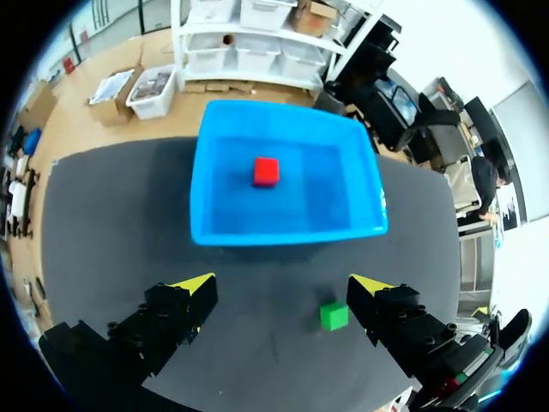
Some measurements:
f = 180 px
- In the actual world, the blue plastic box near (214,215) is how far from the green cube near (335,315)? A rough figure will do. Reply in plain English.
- About 8 inches.
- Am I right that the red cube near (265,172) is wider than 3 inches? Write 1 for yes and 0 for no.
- 0
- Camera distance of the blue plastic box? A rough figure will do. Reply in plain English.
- About 9 inches from the camera.
